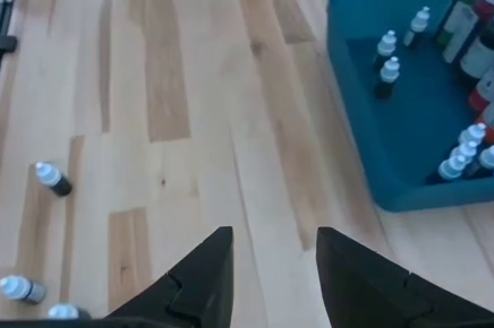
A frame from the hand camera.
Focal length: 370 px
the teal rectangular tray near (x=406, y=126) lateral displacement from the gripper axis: Right 16.8 centimetres.
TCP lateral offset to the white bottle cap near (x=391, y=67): Right 14.5 centimetres.
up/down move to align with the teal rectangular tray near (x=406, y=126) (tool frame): Down 3.0 centimetres.
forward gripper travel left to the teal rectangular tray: 29.4 centimetres.
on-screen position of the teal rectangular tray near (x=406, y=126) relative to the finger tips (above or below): Above.
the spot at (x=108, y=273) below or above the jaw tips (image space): Below.
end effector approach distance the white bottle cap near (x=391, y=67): 29.8 centimetres.
